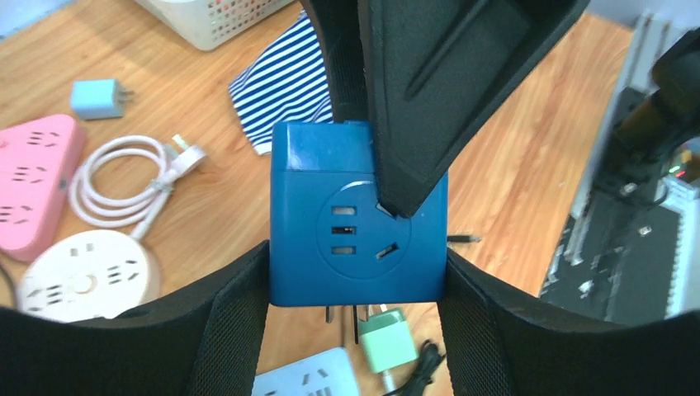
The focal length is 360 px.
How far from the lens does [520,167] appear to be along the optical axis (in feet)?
1.404

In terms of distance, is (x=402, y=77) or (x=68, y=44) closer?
(x=402, y=77)

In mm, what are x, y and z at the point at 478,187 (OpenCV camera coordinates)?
(140, -16, 408)

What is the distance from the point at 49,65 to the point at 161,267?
322mm

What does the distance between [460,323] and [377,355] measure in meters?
0.205

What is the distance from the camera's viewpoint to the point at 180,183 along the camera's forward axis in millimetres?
379

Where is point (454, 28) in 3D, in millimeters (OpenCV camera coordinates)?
(29, -51, 104)

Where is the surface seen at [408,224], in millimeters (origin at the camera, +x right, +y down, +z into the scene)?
(17, 8, 117)

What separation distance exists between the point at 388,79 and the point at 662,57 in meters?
0.419

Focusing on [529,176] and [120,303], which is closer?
[120,303]

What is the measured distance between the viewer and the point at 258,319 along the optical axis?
0.390ft

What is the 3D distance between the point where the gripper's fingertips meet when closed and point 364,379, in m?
0.207

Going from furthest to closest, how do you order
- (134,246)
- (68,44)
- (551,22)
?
(68,44) → (134,246) → (551,22)

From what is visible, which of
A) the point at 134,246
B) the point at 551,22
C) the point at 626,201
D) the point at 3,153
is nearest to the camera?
the point at 551,22

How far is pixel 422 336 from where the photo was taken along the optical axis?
32.8 cm

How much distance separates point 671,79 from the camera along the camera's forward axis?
0.357 metres

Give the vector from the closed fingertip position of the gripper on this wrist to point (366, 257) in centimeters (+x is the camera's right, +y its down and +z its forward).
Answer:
(0.4, 0.0, -3.4)

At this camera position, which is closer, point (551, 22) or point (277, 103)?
point (551, 22)

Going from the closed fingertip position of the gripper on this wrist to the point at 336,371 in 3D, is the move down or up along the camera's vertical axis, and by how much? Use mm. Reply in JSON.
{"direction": "down", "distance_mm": 115}

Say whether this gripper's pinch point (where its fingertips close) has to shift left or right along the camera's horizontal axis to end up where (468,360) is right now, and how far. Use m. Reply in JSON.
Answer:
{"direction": "right", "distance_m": 0.033}

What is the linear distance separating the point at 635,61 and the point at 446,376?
560mm

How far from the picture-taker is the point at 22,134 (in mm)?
350

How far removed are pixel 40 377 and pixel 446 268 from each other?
4.17 inches

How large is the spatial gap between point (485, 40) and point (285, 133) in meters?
0.067

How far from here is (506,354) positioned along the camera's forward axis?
7.6 cm

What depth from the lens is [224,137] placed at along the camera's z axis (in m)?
0.411

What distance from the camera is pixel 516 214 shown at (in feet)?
1.299
